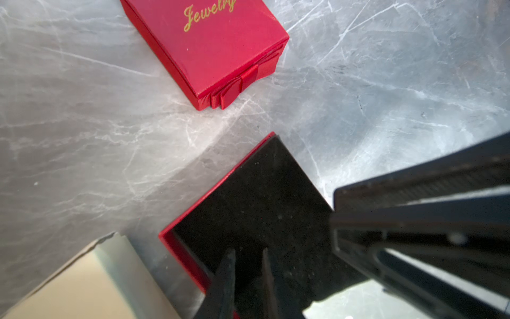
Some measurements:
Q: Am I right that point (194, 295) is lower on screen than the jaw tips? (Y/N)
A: Y.
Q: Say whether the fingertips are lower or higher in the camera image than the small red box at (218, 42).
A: The fingertips are lower in the camera image.
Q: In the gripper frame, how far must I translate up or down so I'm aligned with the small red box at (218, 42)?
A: You'd move 9.7 centimeters up.
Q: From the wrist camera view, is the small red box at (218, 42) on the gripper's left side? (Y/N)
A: Y
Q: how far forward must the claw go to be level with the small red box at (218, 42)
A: The small red box at (218, 42): 7.8 centimeters.
